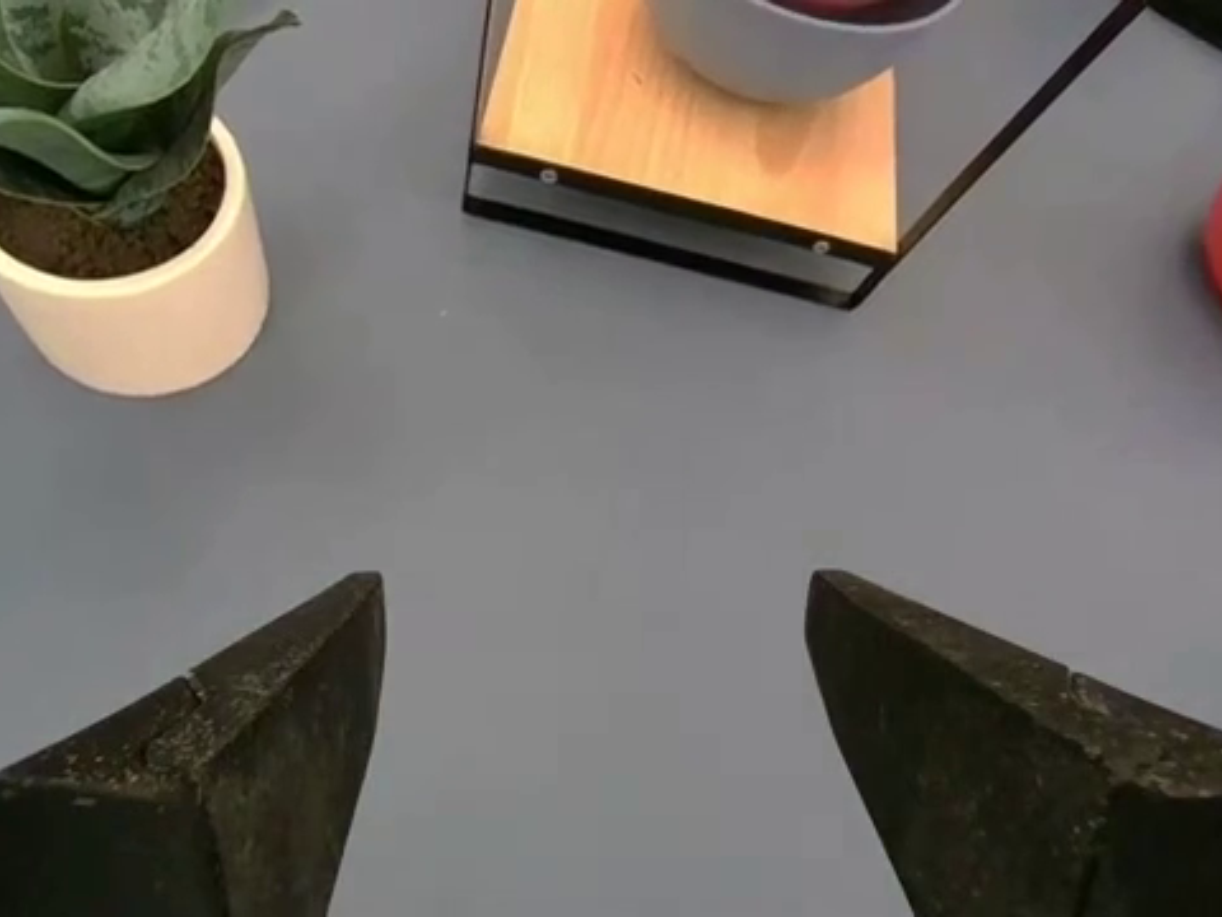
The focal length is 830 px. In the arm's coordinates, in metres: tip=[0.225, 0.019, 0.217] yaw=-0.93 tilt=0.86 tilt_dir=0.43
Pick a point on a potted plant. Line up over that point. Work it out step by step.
Potted plant: at (49, 90)
Going straight down, the gripper lands at: (415, 788)
Offset right in the image ≈ -0.116 m
Offset up in the image ≈ 0.140 m
Image right, in the arm's axes = (cos(yaw), sin(yaw)) = (cos(-0.93), sin(-0.93)) = (0.598, -0.802)
Image up, in the arm's axes = (-sin(yaw), cos(yaw)) = (0.802, 0.598)
Move = offset right · image right + offset up · image up = -0.116 · (0.598, -0.802) + 0.140 · (0.802, 0.598) = (0.043, 0.177) m
Target = tip + move = (0.225, 0.019) + (0.043, 0.177) = (0.268, 0.196) m
Length of the move = √(0.043² + 0.177²) = 0.182 m
Lined up before moving (within 0.02 m)? 0.182 ≥ 0.02, so no
